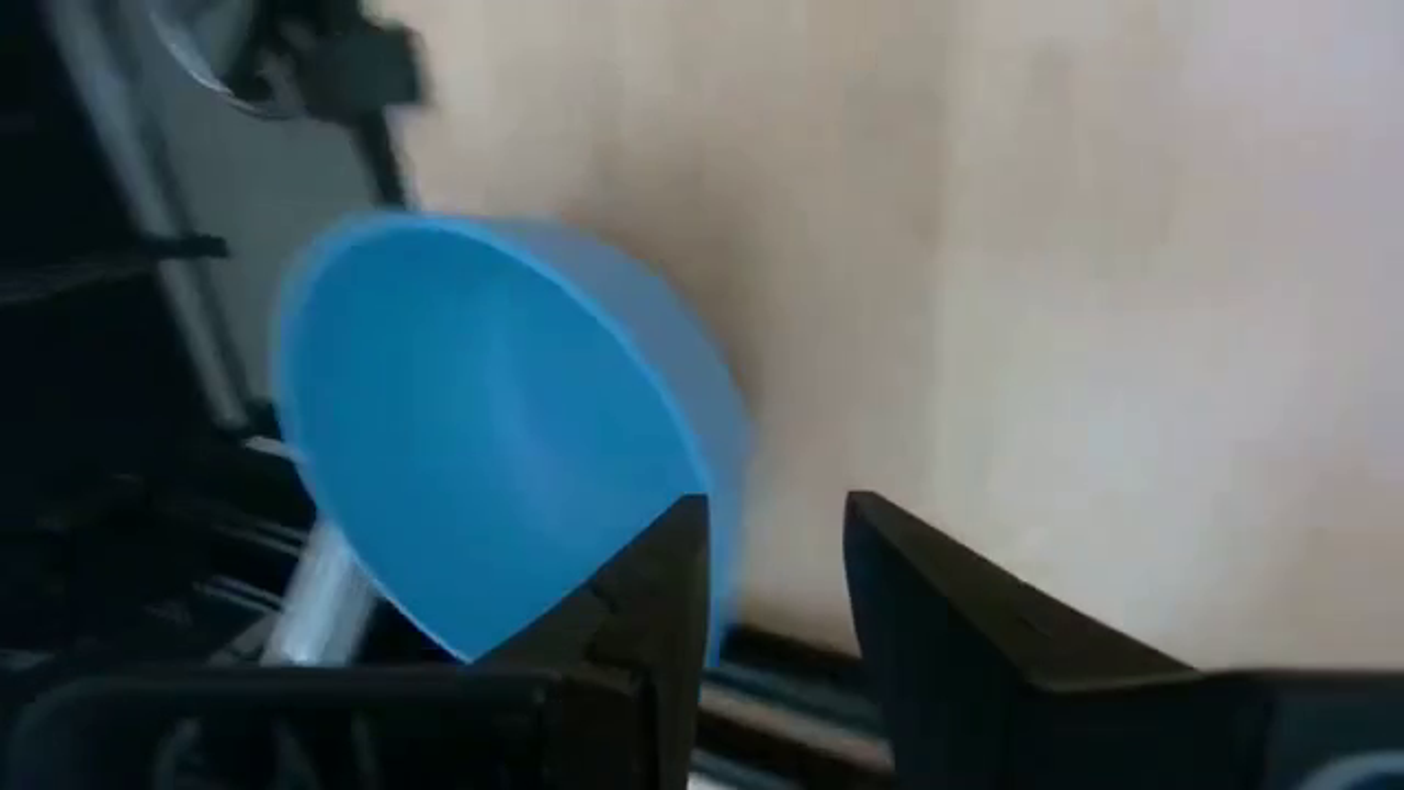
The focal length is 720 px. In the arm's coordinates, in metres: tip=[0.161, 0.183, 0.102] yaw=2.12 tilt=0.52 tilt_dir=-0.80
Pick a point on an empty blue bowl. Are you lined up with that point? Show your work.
Empty blue bowl: at (494, 418)
Spot straight below the gripper: (942, 306)
Error right in the image ≈ -0.153 m
Error up in the image ≈ -0.064 m
Image right, in the arm's axes = (cos(yaw), sin(yaw)) = (cos(2.12), sin(2.12)) = (-0.522, 0.853)
Image up, in the arm's axes = (-sin(yaw), cos(yaw)) = (-0.853, -0.522)
Move = error right * image right + error up * image up = -0.153 * (-0.522, 0.853) + (-0.064) * (-0.853, -0.522) = (0.134, -0.097) m
New position = tip + move = (0.161, 0.183) + (0.134, -0.097) = (0.295, 0.086) m
Length of the move = sqrt(0.134^2 + (-0.097)^2) = 0.165 m
Lined up (within 0.02 m)? 0.165 >= 0.02, so no
